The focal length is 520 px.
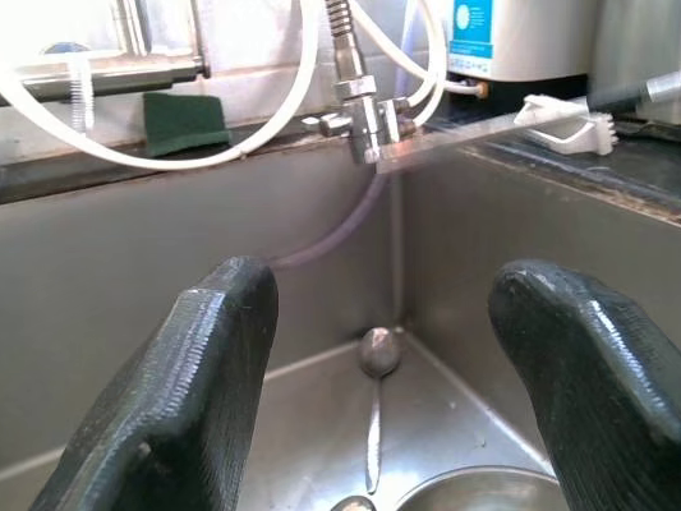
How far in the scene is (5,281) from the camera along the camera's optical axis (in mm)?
354

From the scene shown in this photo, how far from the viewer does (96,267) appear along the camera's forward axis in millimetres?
378

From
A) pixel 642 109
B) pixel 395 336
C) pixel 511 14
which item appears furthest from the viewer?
pixel 395 336

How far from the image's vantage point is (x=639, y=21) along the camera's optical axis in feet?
1.085

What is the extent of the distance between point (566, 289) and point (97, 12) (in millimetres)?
403

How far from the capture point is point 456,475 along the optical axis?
0.354 m

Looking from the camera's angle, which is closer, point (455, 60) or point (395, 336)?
point (455, 60)

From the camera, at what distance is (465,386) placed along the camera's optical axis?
1.501ft

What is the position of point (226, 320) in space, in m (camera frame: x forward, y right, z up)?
(0.072, -0.016, -0.009)

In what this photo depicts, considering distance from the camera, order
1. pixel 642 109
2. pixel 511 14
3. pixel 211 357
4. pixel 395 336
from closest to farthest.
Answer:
1. pixel 211 357
2. pixel 642 109
3. pixel 511 14
4. pixel 395 336

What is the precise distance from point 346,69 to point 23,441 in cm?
36.9

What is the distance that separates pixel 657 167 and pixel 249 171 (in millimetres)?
281

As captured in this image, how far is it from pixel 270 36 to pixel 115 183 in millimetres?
181

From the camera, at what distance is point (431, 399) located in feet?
1.503

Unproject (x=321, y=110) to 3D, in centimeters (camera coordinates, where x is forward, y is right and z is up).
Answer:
(46.5, -1.8, 13.4)

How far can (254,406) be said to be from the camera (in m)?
0.088

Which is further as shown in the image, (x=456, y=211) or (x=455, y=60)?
(x=455, y=60)

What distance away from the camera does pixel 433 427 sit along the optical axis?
17.04 inches

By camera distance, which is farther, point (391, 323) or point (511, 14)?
point (391, 323)

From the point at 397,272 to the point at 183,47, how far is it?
27.4cm

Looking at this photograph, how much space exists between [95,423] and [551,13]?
422mm

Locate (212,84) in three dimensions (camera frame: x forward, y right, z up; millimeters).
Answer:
(425, -107, 144)

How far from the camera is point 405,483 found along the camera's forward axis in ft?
1.280
